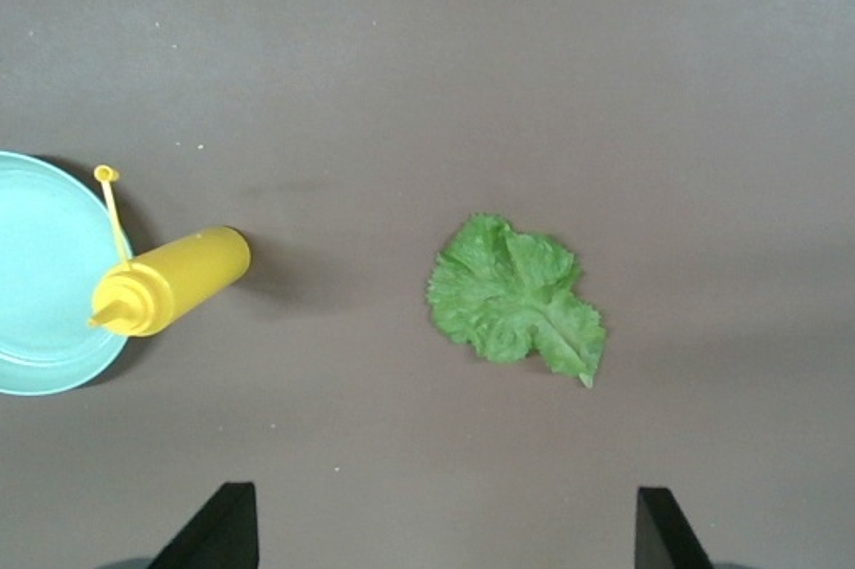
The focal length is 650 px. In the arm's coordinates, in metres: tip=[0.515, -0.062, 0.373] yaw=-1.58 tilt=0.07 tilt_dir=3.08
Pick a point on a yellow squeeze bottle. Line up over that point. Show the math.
Yellow squeeze bottle: pixel (157, 287)
Going straight down, the gripper lands at: (478, 257)
Gap right in the image ≈ -0.193 m
Gap up in the image ≈ 0.006 m, ignoring height (the point only appears below the landing spot because of the viewpoint)
Image right, in the arm's axes = (cos(yaw), sin(yaw)) = (cos(-1.58), sin(-1.58)) = (-0.009, -1.000)
Image up, in the arm's axes = (-sin(yaw), cos(yaw)) = (1.000, -0.009)
Move = gap right × image right + gap up × image up = -0.193 × (-0.009, -1.000) + 0.006 × (1.000, -0.009) = (0.008, 0.193) m
Goal = tip + move = (0.515, -0.062) + (0.008, 0.193) = (0.523, 0.131) m
Distance to move = √(0.008² + 0.193²) = 0.193 m
Lined up already (within 0.02 m)? 0.193 ≥ 0.02, so no
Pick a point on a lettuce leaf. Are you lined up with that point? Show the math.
Lettuce leaf: pixel (500, 287)
Going straight down, the gripper lands at: (478, 257)
Gap right in the image ≈ 0.017 m
Gap up in the image ≈ -0.025 m
Image right, in the arm's axes = (cos(yaw), sin(yaw)) = (cos(-1.58), sin(-1.58)) = (-0.009, -1.000)
Image up, in the arm's axes = (-sin(yaw), cos(yaw)) = (1.000, -0.009)
Move = gap right × image right + gap up × image up = 0.017 × (-0.009, -1.000) + (-0.025) × (1.000, -0.009) = (-0.025, -0.017) m
Goal = tip + move = (0.515, -0.062) + (-0.025, -0.017) = (0.490, -0.079) m
Distance to move = √((-0.025)² + (-0.017)²) = 0.030 m
Lined up (within 0.02 m)? 0.030 ≥ 0.02, so no
